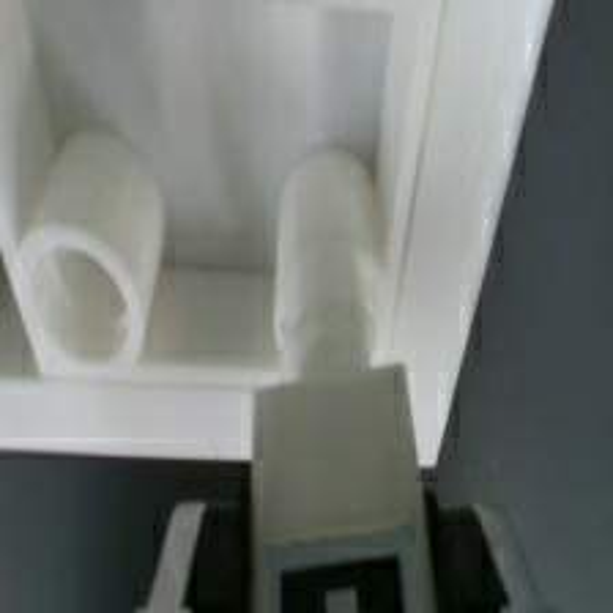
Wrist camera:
**Question:** distance the surface at column 110, row 313 and the surface at column 417, row 285
1. 4 inches
2. 7 inches
**Answer:** 1. 4 inches

**Question:** depth from camera for the surface at column 261, row 181
1. 11 inches
2. 22 inches
3. 5 inches
4. 45 inches
**Answer:** 3. 5 inches

**Question:** Give an estimate of the distance between the surface at column 398, row 247 and the surface at column 119, row 250.
1. 5 inches
2. 10 inches
3. 3 inches
4. 19 inches
**Answer:** 3. 3 inches

**Question:** The surface at column 110, row 313 is how far from the camera?
1. 9 inches
2. 5 inches
**Answer:** 2. 5 inches

**Question:** If I'm looking through this camera, how far away is the surface at column 135, row 283?
1. 15 inches
2. 5 inches
3. 8 inches
**Answer:** 2. 5 inches

